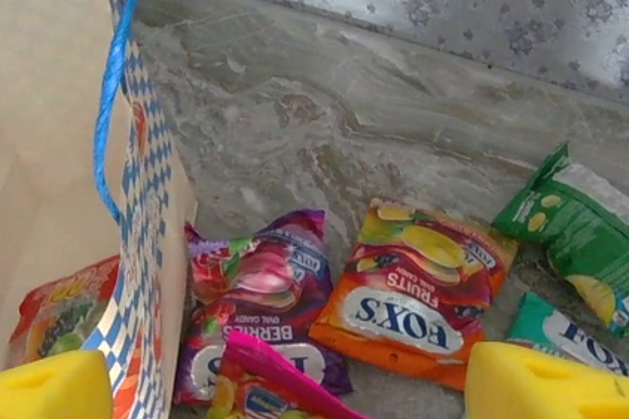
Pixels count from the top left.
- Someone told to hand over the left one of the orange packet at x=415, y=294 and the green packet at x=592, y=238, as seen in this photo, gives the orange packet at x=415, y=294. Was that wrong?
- no
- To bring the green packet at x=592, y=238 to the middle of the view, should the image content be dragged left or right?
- left
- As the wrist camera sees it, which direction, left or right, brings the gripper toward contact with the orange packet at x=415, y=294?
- right
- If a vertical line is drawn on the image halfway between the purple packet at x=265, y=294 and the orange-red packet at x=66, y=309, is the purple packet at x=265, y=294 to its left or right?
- right
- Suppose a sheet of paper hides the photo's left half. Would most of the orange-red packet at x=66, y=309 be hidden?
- yes
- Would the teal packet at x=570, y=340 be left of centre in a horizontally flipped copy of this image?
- yes
